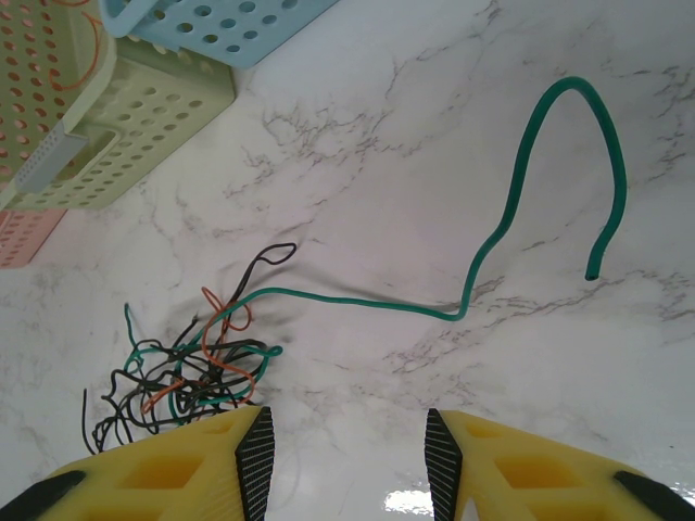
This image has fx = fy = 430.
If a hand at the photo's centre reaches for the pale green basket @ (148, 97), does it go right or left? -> left
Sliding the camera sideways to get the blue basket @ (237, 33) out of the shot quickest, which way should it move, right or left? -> right
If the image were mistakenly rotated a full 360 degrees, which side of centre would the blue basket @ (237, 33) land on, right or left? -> left
